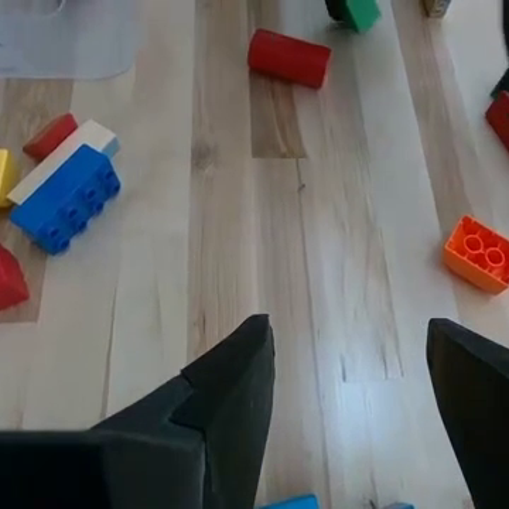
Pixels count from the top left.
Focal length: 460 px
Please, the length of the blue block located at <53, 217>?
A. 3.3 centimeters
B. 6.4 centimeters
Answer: B
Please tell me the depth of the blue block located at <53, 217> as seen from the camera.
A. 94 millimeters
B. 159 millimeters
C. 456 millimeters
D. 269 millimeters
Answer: D
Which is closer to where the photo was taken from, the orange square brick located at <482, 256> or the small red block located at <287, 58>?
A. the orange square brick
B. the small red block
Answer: A
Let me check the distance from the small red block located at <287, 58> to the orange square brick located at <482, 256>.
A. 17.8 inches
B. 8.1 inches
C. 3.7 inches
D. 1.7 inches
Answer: B
